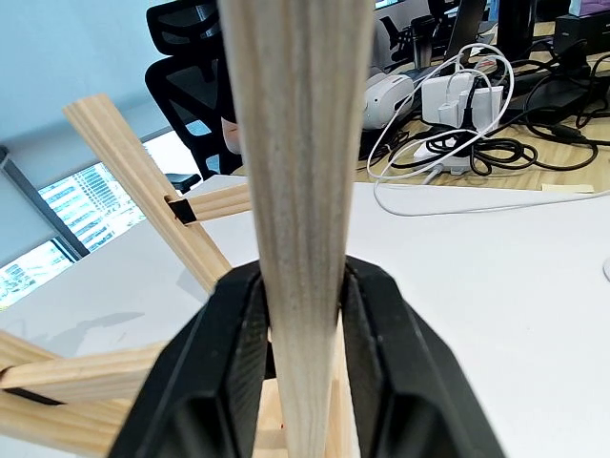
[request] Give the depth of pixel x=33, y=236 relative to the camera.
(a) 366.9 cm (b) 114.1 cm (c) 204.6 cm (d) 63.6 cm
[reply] (b)
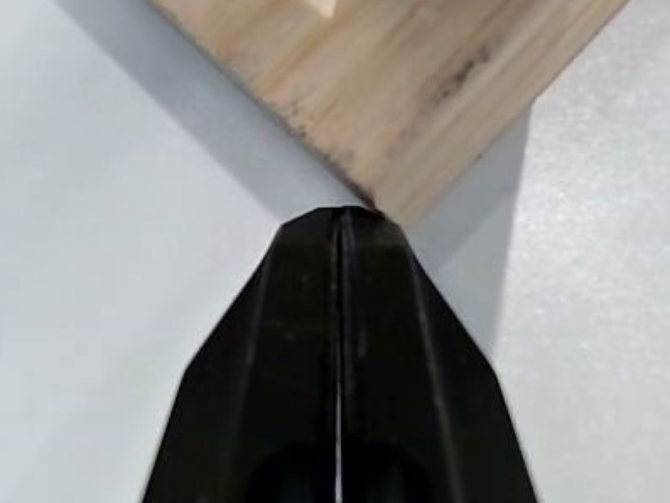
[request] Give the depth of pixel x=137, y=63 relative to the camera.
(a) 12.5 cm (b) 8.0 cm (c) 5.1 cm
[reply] (a)
